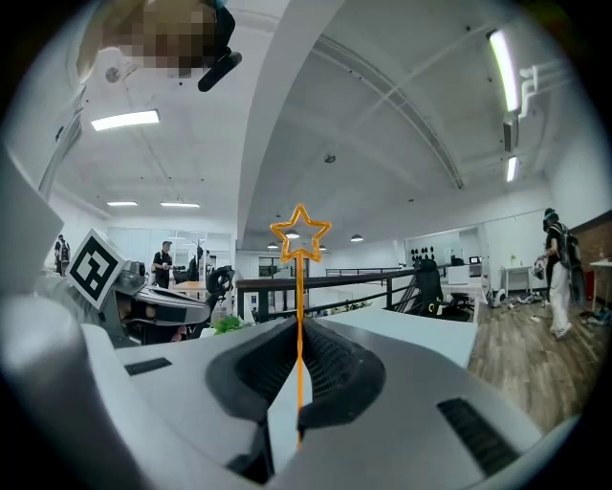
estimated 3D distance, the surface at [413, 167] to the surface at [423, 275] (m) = 3.03
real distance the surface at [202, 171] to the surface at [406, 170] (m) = 5.32
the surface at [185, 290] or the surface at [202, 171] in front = surface at [185, 290]
